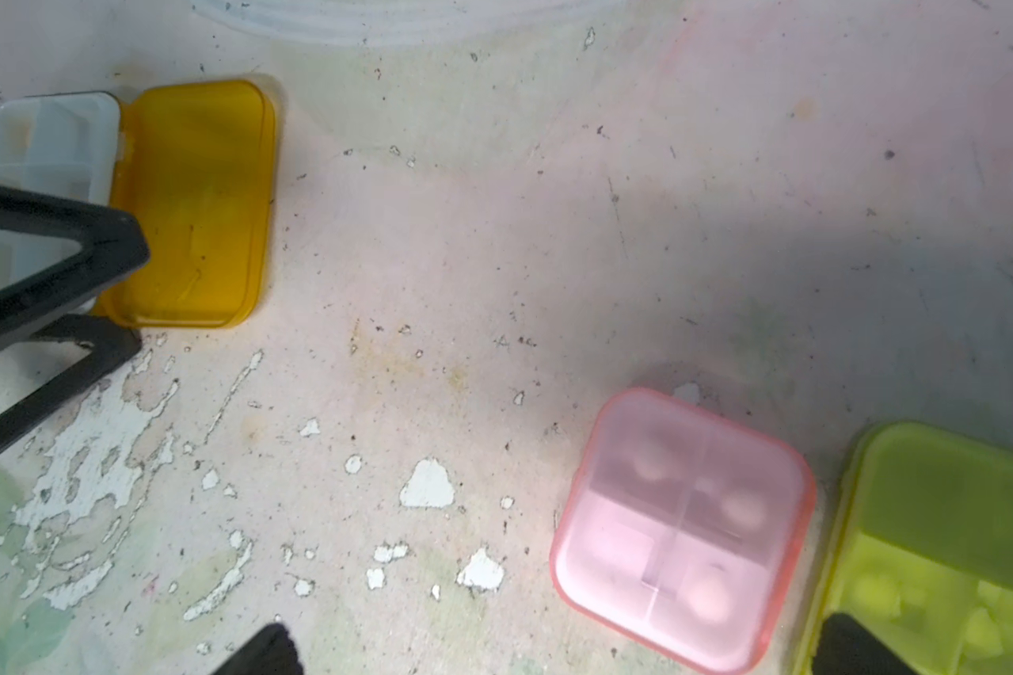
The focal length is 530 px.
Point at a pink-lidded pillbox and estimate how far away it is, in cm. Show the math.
Position in the image: (691, 502)
Edges: (571, 490), (791, 574)
Span in pixels = √((791 − 571)² + (574 − 490)²) = 235 px
Real span ≈ 7.0 cm
Depth = focal length × real span / span in pixels = 530 × 7.0 / 235 = 15.8 cm
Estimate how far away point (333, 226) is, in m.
0.226
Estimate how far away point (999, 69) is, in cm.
18.7
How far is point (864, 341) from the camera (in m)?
0.184
